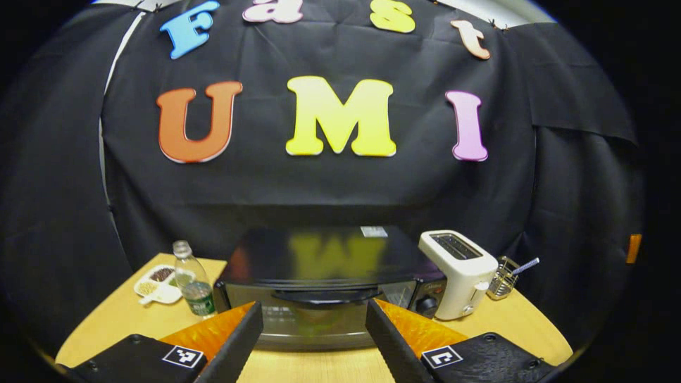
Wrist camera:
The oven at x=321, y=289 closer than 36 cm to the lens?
yep

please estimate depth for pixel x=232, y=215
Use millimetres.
Its depth is about 626 mm.

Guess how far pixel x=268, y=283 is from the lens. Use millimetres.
235 mm from the camera.

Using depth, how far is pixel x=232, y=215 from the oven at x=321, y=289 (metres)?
I get 0.495 m.

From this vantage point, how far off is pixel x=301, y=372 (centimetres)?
Its depth is about 23.9 cm.

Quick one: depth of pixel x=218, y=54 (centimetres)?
Maybe 52.6 cm.

